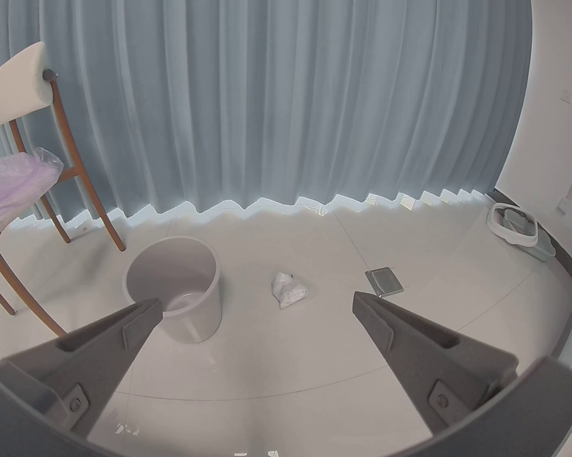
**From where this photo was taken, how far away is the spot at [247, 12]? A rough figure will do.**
Around 424 mm.

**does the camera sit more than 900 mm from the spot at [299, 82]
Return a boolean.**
False

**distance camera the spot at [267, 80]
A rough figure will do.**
Around 648 mm.

